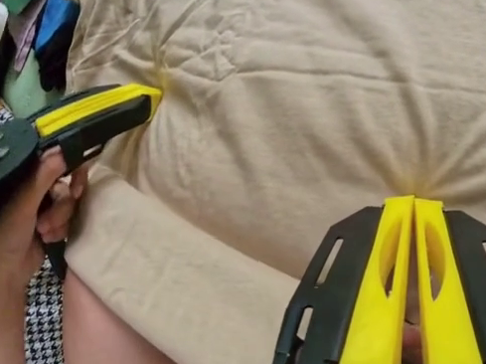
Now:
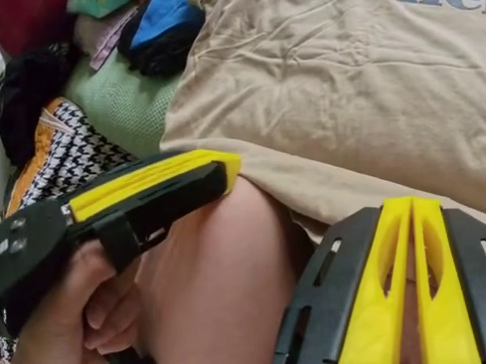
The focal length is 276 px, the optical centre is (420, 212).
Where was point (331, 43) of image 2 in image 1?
[197, 35]
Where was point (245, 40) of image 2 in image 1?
[122, 32]
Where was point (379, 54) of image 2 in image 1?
[250, 53]
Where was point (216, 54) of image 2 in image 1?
[91, 62]
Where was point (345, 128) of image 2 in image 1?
[204, 192]
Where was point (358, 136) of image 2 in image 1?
[218, 207]
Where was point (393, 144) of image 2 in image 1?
[259, 226]
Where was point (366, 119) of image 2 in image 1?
[225, 181]
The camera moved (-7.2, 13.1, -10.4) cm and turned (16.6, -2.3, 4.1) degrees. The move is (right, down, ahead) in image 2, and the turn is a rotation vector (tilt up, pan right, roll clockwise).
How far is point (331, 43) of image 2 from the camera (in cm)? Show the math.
In image 1: (197, 35)
Lens distortion: too large to triangulate
Depth by eye ≈ 30.2 cm
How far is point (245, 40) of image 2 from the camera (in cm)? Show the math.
In image 1: (122, 32)
Lens distortion: too large to triangulate
Depth by eye ≈ 30.9 cm
